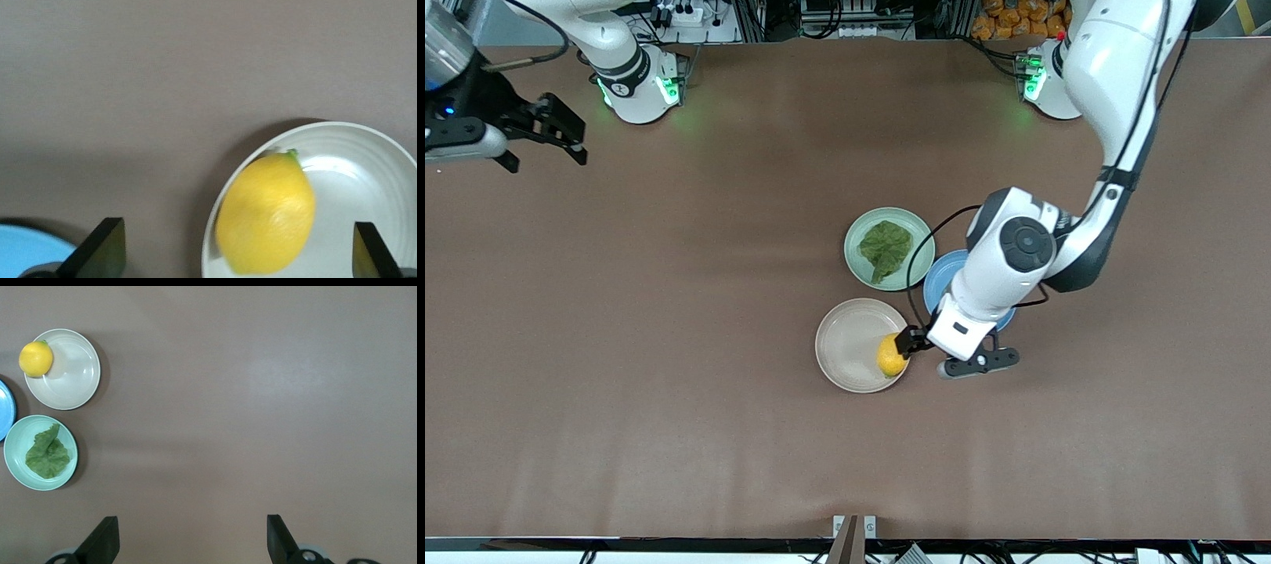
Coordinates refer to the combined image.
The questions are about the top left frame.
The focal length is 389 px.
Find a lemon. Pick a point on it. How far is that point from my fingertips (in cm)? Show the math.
Where the fingertips would meet: pixel (239, 239), depth ~ 16.4 cm
Lemon: pixel (266, 214), depth ~ 24.6 cm
Ahead = object depth - fingertip depth = 24.6 - 16.4 = 8.2 cm
Right of the fingertips ~ 1.2 cm
Down from the fingertips ~ 1.5 cm
Straight-line distance = sqrt(ahead**2 + right**2 + down**2) = sqrt(8.2**2 + 1.2**2 + 1.5**2) = 8.4 cm
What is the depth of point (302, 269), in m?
0.308
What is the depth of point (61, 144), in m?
0.272
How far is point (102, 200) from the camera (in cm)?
27.9
